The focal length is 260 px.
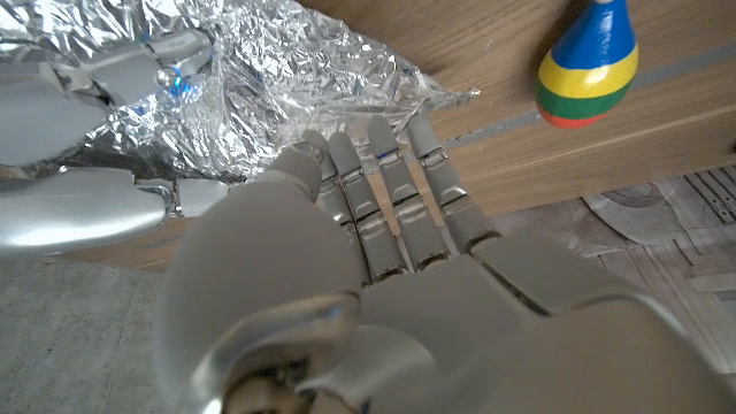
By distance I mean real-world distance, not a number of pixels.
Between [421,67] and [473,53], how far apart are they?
1.55 inches

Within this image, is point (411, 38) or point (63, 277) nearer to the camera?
point (411, 38)

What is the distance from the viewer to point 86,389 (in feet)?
1.947

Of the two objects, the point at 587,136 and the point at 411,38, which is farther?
the point at 587,136

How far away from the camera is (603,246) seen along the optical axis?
40.3 centimetres

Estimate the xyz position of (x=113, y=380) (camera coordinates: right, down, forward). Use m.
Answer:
(-0.619, 0.380, 0.635)

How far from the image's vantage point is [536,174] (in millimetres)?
367

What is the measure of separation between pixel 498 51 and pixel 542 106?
2.03 inches

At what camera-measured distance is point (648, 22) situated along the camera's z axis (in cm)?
18.4

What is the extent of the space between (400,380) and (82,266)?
900mm

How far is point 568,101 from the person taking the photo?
179mm

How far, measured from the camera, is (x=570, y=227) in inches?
17.15

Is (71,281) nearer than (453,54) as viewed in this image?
No

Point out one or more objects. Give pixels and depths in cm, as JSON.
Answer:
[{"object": "maraca", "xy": [589, 63], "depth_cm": 16.3}]

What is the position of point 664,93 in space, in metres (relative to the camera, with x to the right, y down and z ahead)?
(0.289, -0.106, 0.245)

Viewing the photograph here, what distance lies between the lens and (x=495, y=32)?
0.606ft

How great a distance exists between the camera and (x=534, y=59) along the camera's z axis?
0.205m

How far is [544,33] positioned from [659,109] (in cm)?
19.2
